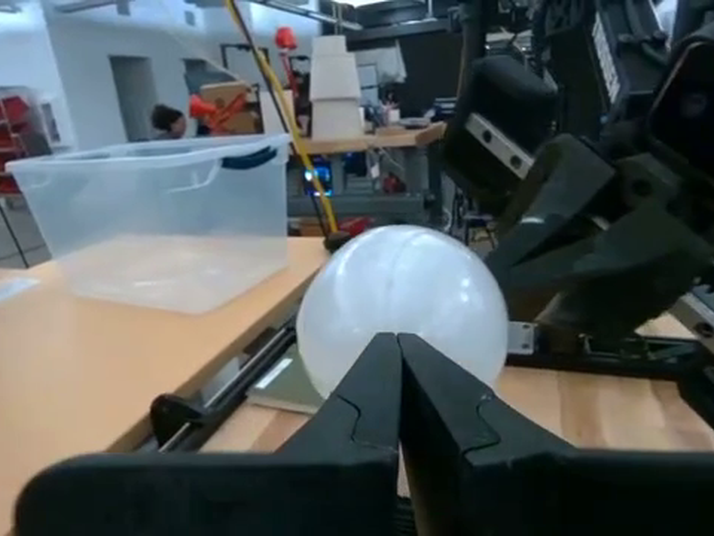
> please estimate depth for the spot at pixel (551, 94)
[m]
0.208
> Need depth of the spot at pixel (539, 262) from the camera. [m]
0.162
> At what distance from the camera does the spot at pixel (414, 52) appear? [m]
4.311
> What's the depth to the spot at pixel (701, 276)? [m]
0.163
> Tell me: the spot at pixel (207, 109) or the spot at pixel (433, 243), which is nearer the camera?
spot at pixel (433, 243)
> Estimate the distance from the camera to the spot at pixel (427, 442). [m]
0.076
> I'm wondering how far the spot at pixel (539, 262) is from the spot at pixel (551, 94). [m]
0.090
